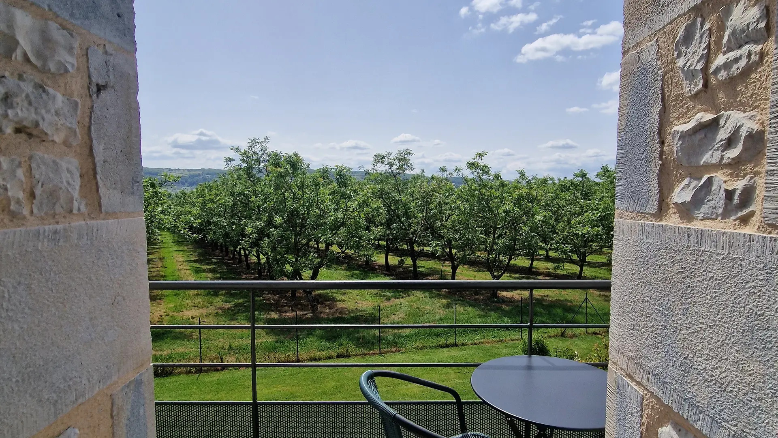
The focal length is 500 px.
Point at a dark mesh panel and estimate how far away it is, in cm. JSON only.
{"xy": [328, 420], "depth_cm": 236.3}
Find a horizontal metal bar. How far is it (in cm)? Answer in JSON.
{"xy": [385, 283], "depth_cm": 210.3}
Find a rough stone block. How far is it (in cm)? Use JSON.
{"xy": [640, 132], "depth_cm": 122.3}
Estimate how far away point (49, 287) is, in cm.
102.1
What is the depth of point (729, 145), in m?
1.011
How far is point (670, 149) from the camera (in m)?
1.142
